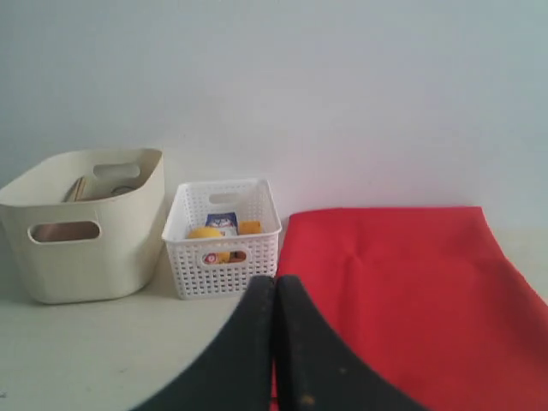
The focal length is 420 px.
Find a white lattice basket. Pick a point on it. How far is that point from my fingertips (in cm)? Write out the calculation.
Where the fingertips would meet: pixel (277, 307), depth ≈ 12.0 cm
White lattice basket: pixel (193, 274), depth ≈ 51.4 cm
Forward = object depth - fingertip depth = 51.4 - 12.0 = 39.4 cm
Right of the fingertips ≈ -9.8 cm
Down from the fingertips ≈ 7.0 cm
Straight-line distance = sqrt(forward^2 + right^2 + down^2) = sqrt(39.4^2 + (-9.8)^2 + 7.0^2) = 41.2 cm
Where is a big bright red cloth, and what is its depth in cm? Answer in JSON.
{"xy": [403, 290], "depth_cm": 52.7}
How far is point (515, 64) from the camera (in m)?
0.594
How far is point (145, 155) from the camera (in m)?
0.698
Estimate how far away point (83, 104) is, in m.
0.680
